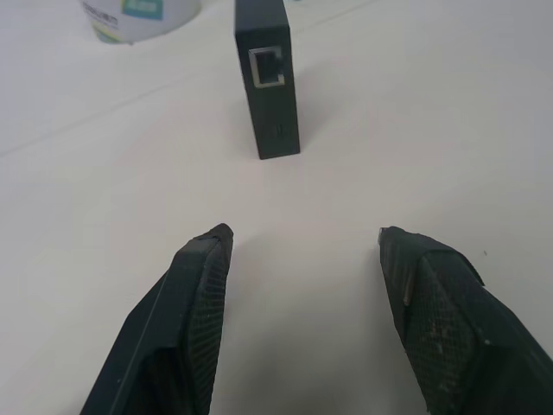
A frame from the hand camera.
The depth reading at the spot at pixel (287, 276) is 11.3 cm.
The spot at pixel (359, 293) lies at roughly 10.4 cm from the camera.
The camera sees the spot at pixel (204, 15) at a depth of 29.5 cm.
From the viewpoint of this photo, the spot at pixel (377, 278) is 10.8 cm away.
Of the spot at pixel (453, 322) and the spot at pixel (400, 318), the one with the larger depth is the spot at pixel (400, 318).
